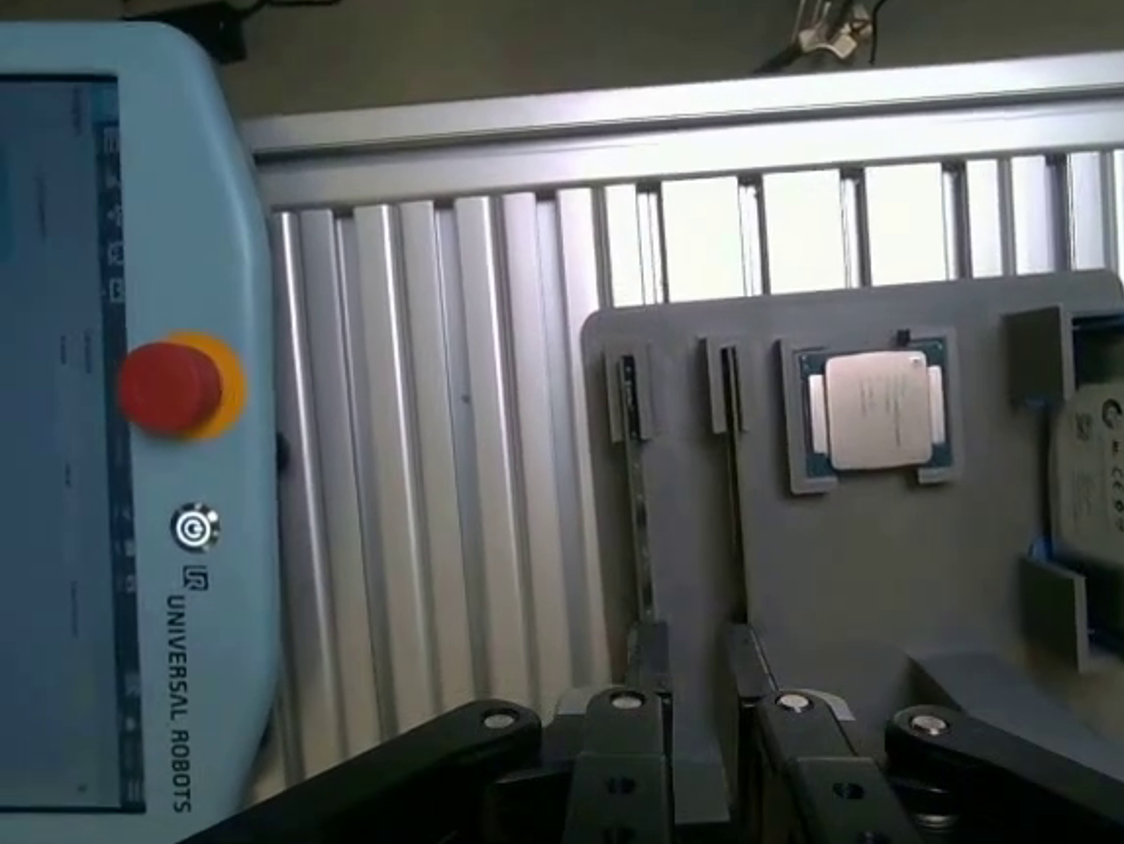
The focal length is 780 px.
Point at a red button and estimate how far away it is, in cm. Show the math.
Pixel: (167, 381)
Edges: (168, 342), (168, 434)
Span in the image = 434 − 342 = 92 px
Physical span ≈ 3.0 cm
Depth = focal length × physical span ÷ span in the image = 780 × 3.0 ÷ 92 = 25.4 cm
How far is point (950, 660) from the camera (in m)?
0.29
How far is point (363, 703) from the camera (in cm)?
31.1
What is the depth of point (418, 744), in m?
0.10
